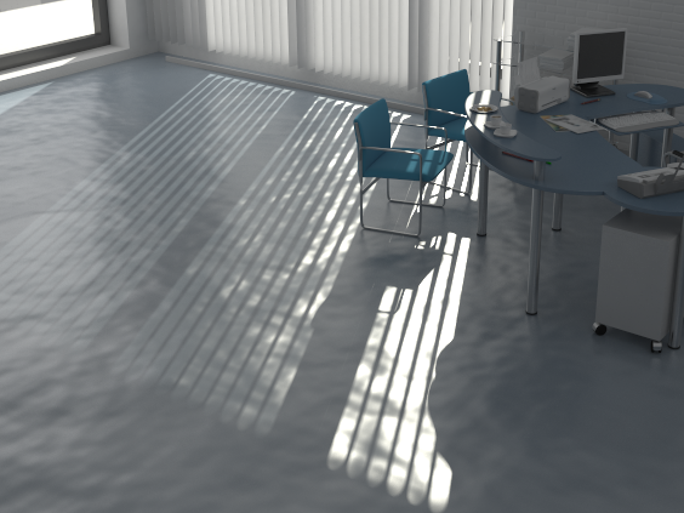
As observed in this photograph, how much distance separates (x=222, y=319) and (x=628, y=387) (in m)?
2.10

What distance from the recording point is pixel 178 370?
523 cm

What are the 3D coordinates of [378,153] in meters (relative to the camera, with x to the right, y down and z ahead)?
(0.24, -0.66, 6.81)

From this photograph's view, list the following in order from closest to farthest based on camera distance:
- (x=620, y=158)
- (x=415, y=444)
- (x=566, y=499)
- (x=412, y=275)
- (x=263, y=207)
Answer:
1. (x=566, y=499)
2. (x=415, y=444)
3. (x=620, y=158)
4. (x=412, y=275)
5. (x=263, y=207)

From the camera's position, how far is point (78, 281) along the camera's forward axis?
6.13 meters

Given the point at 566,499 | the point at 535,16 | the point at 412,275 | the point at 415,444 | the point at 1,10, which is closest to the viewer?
the point at 566,499

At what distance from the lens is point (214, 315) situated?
572 cm

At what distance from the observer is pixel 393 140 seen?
832 cm

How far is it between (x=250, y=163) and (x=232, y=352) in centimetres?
275

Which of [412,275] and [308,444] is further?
[412,275]

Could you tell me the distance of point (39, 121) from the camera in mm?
8835

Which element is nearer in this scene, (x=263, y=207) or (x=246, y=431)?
(x=246, y=431)

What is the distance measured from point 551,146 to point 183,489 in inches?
108

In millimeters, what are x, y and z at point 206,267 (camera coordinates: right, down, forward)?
(-770, 58, 6269)

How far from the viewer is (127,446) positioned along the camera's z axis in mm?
4670

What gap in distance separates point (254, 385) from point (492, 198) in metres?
2.71

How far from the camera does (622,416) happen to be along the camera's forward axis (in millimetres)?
4764

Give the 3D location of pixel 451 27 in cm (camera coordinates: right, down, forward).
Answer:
(88, -185, 856)

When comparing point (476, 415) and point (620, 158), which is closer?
point (476, 415)

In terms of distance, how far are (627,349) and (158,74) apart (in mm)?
6175

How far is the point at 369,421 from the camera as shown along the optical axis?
479 centimetres

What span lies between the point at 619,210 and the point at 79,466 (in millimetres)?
3916

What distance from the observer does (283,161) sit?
7892 mm
